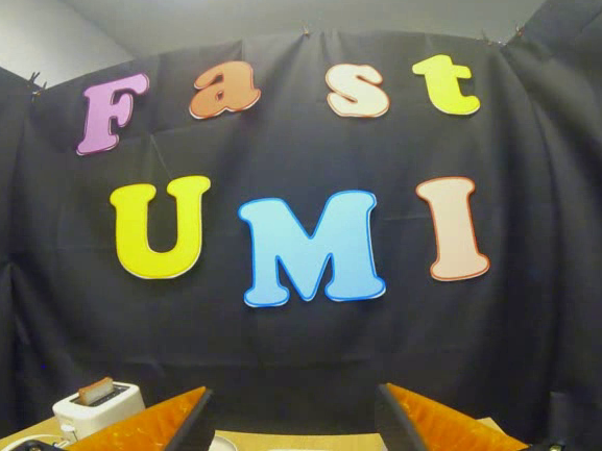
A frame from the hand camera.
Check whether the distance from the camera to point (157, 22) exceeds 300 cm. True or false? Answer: false
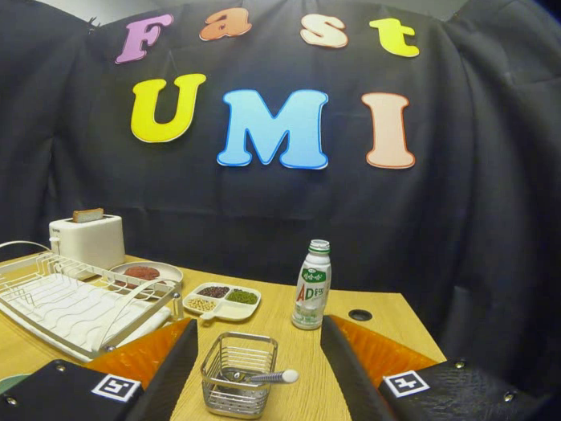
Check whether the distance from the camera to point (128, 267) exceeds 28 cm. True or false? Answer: true
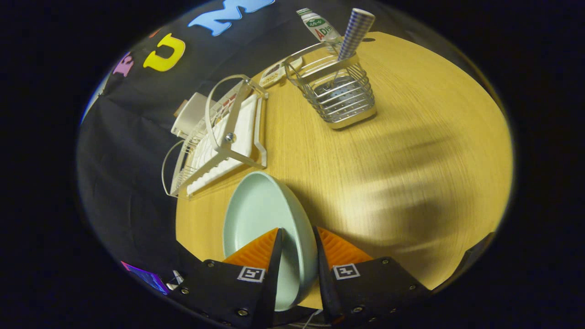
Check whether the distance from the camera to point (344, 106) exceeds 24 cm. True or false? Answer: false
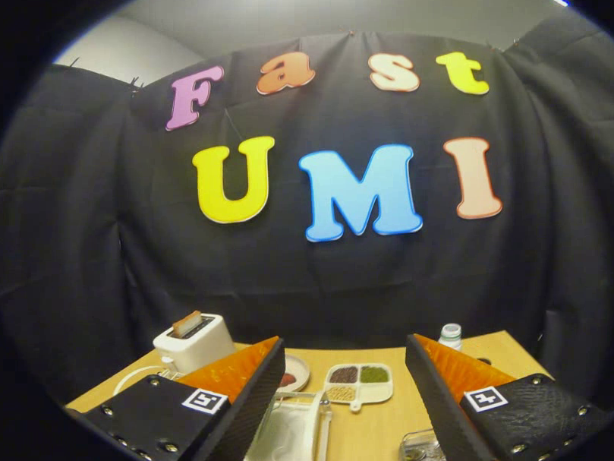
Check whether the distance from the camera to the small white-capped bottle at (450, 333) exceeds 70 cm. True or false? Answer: false
